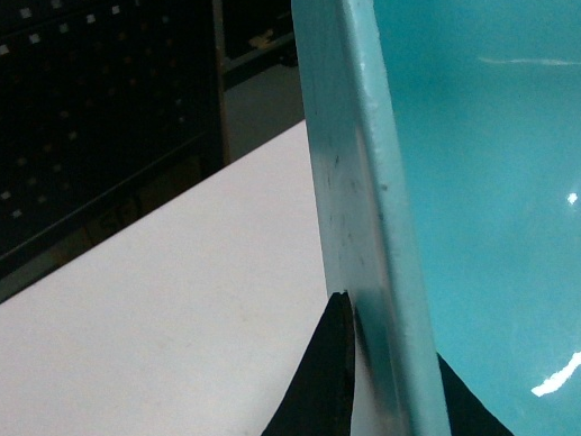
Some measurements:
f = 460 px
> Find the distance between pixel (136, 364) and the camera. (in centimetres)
34.1 cm
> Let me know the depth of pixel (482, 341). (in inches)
5.7 in
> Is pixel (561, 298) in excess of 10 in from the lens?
no
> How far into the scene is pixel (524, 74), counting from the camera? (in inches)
6.5 in
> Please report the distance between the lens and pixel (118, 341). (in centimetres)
35.3 cm
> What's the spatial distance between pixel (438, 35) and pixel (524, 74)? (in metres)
0.036 m
